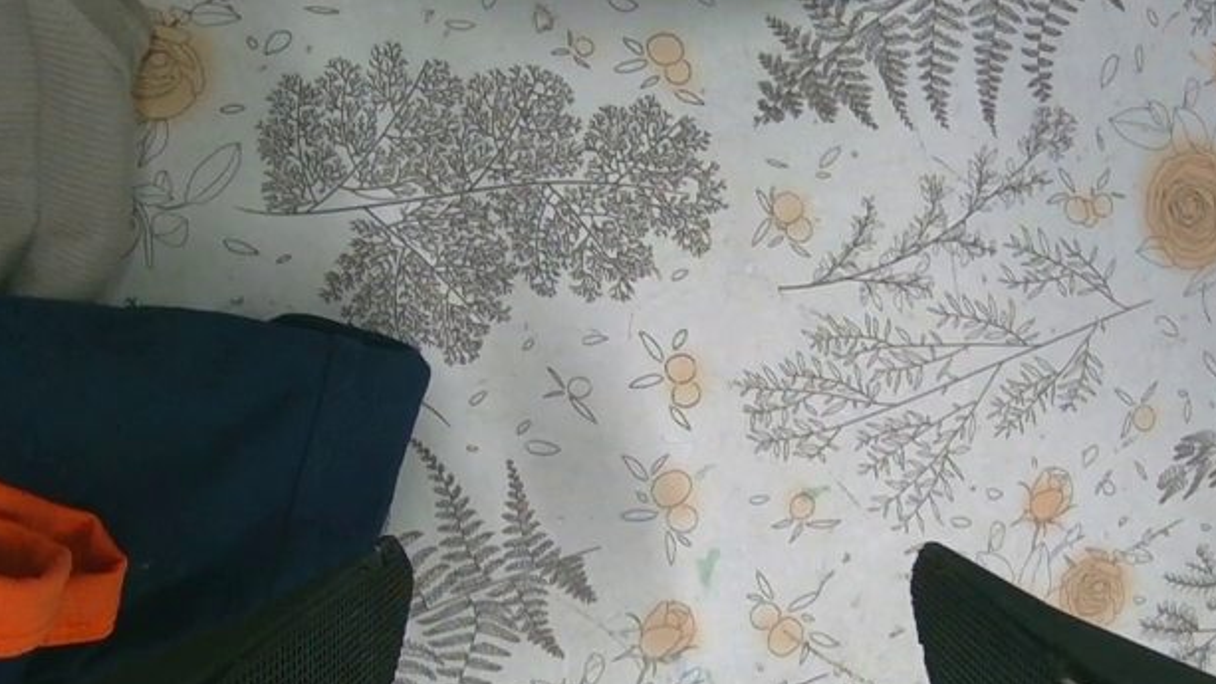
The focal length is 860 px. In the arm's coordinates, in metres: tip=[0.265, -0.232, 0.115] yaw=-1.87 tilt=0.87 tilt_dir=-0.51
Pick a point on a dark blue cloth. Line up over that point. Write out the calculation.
Dark blue cloth: pixel (207, 425)
Going straight down, the gripper lands at: (579, 502)
Error right in the picture ≈ -0.095 m
Error up in the picture ≈ 0.023 m
Picture right, in the arm's axes = (cos(yaw), sin(yaw)) = (cos(-1.87), sin(-1.87)) = (-0.295, -0.956)
Picture up, in the arm's axes = (-sin(yaw), cos(yaw)) = (0.956, -0.295)
Move = error right × picture right + error up × picture up = -0.095 × (-0.295, -0.956) + 0.023 × (0.956, -0.295) = (0.050, 0.084) m
Goal = tip + move = (0.265, -0.232) + (0.050, 0.084) = (0.315, -0.148) m
Length of the move = √(0.050² + 0.084²) = 0.098 m
Already lined up (within 0.02 m)? 0.098 ≥ 0.02, so no
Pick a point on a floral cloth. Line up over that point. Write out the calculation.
Floral cloth: pixel (949, 262)
Going straight down, the gripper lands at: (579, 502)
Error right in the picture ≈ 0.122 m
Error up in the picture ≈ 0.077 m
Picture right, in the arm's axes = (cos(yaw), sin(yaw)) = (cos(-1.87), sin(-1.87)) = (-0.295, -0.956)
Picture up, in the arm's axes = (-sin(yaw), cos(yaw)) = (0.956, -0.295)
Move = error right × picture right + error up × picture up = 0.122 × (-0.295, -0.956) + 0.077 × (0.956, -0.295) = (0.038, -0.139) m
Goal = tip + move = (0.265, -0.232) + (0.038, -0.139) = (0.303, -0.371) m
Length of the move = √(0.038² + (-0.139)²) = 0.144 m
Already lined up (within 0.02 m)? 0.144 ≥ 0.02, so no
